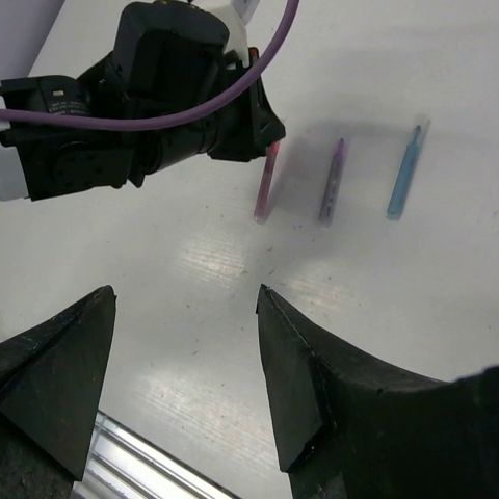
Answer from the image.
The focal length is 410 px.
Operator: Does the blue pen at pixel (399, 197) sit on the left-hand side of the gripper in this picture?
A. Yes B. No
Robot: B. No
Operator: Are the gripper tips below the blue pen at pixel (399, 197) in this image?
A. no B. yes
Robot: B. yes
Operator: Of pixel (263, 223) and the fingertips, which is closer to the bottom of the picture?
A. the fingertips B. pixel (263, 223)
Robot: A. the fingertips
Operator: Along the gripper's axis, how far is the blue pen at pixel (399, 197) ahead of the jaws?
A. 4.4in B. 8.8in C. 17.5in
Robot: B. 8.8in
